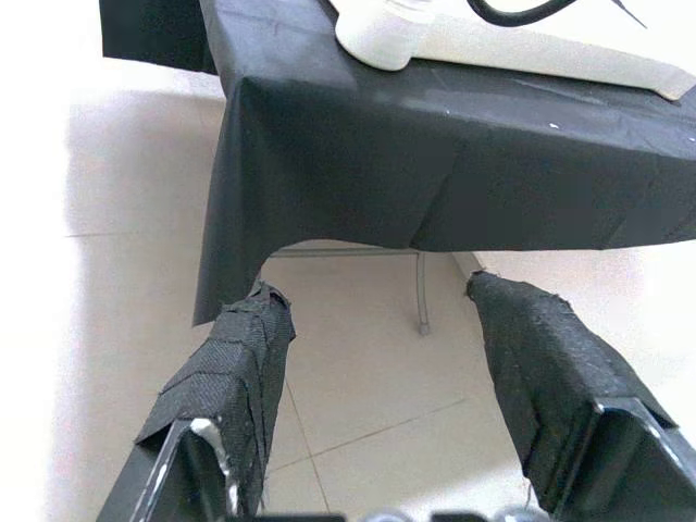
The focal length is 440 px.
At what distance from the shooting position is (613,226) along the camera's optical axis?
49.1 centimetres

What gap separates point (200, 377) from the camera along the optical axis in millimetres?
67

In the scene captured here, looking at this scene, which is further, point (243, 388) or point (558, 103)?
point (558, 103)

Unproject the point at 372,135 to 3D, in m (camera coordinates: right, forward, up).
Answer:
(0.014, 0.301, 0.087)

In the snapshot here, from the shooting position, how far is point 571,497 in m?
0.07

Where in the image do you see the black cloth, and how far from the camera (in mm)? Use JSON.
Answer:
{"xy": [326, 163], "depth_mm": 306}

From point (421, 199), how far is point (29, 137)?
0.94 m

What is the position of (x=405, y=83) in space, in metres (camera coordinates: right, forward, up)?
(0.039, 0.319, 0.130)

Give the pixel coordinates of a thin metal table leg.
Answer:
(419, 294)

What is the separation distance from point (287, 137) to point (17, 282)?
73.9 centimetres

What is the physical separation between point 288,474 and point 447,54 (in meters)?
0.72

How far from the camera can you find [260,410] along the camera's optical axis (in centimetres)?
7.6

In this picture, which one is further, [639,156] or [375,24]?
[639,156]

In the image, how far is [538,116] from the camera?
1.241ft

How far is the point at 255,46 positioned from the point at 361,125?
0.269 ft

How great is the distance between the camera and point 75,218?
0.87 metres

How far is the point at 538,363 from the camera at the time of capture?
0.242ft

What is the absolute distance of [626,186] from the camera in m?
0.45

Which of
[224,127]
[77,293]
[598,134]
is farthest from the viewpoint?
[77,293]
